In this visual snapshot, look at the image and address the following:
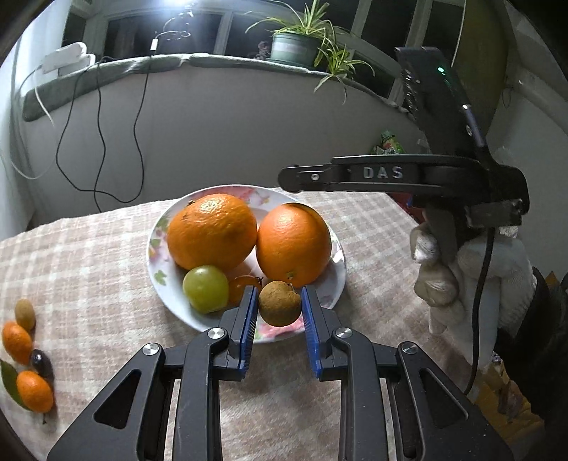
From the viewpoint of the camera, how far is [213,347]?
0.072 meters

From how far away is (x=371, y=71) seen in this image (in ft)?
4.203

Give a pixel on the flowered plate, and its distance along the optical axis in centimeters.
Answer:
[339, 280], 17.8 centimeters

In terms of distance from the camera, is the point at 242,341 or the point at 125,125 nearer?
the point at 242,341

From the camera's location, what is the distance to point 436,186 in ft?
0.262

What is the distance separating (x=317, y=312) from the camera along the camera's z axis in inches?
3.69

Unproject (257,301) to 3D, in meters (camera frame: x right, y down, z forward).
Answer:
(-0.012, 0.036, 0.114)

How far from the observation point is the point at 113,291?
0.494ft

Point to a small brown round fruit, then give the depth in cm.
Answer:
(279, 302), 11.2 cm

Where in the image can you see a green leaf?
[9,379]

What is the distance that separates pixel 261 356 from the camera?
14.9 centimetres

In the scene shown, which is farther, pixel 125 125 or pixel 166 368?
pixel 125 125

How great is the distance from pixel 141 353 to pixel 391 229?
0.349 meters

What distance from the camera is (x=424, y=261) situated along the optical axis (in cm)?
12.6

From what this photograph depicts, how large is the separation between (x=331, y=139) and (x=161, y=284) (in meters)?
0.684

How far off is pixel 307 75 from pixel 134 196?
56.1 cm

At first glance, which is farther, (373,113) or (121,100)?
(373,113)

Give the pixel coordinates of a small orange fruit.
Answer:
[242, 288]

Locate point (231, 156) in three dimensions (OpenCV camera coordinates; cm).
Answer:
(-13.1, -21.4, 55.2)

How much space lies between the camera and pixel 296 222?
0.164 metres

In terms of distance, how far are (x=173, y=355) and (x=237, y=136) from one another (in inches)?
21.55

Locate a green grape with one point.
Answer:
(205, 289)
